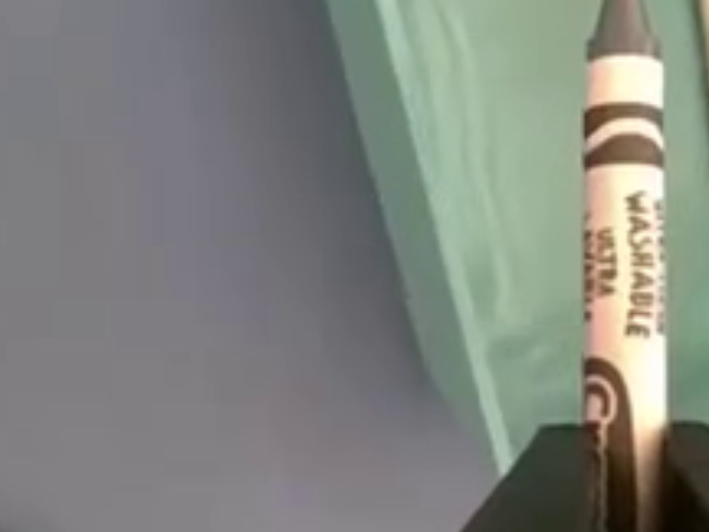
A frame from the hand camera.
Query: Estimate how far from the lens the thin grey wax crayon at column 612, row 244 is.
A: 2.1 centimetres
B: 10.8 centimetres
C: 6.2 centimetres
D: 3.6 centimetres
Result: B
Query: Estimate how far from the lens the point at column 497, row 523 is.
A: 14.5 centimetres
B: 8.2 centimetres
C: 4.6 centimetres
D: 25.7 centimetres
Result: B
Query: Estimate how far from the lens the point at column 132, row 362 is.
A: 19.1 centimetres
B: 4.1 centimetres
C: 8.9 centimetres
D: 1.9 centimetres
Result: A
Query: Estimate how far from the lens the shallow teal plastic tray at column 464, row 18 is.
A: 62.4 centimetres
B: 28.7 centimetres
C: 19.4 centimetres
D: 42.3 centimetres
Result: C
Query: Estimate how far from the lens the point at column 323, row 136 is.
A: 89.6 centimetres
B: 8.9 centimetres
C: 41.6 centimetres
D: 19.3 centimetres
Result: D
